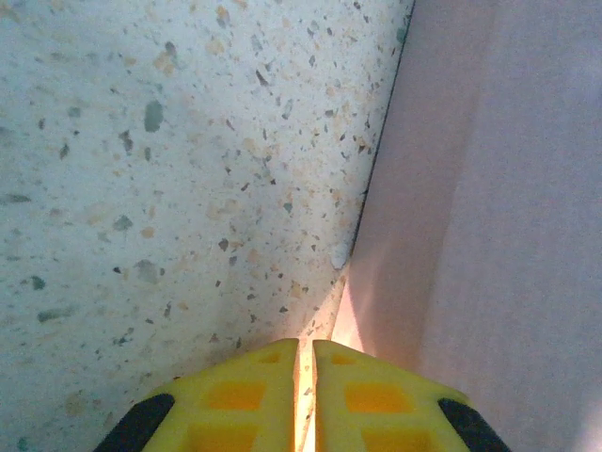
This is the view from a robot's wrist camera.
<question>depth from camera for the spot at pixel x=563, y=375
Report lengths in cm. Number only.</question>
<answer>8</answer>
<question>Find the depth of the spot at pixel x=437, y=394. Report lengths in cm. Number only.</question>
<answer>6</answer>
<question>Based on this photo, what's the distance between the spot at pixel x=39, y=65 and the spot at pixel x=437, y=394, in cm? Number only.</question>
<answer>8</answer>
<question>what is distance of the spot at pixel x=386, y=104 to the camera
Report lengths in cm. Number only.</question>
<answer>11</answer>
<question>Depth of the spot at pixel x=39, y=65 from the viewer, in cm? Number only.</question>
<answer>5</answer>
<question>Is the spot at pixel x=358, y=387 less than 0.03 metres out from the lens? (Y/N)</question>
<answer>N.</answer>
